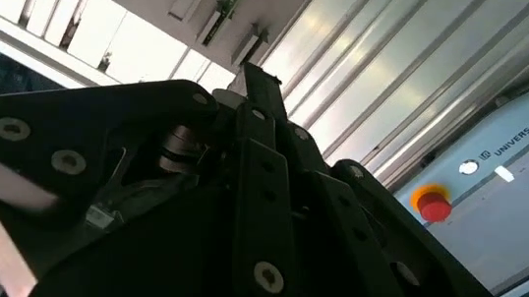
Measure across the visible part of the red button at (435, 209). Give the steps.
Physical size ~ 3.0 cm
Edge pixels: (422, 196), (445, 219)
Size in pixels = sqrt((445 - 422)**2 + (219 - 196)**2) = 33 px
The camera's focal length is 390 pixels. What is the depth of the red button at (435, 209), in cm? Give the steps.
Distance = focal length * physical size / size in pixels = 390 * 3.0 / 33 = 35.5 cm
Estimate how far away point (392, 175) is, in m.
0.420
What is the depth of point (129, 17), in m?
0.343
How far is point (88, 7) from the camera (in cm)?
34.1
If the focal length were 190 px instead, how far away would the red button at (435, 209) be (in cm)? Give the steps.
Distance = focal length * physical size / size in pixels = 190 * 3.0 / 33 = 17.3 cm
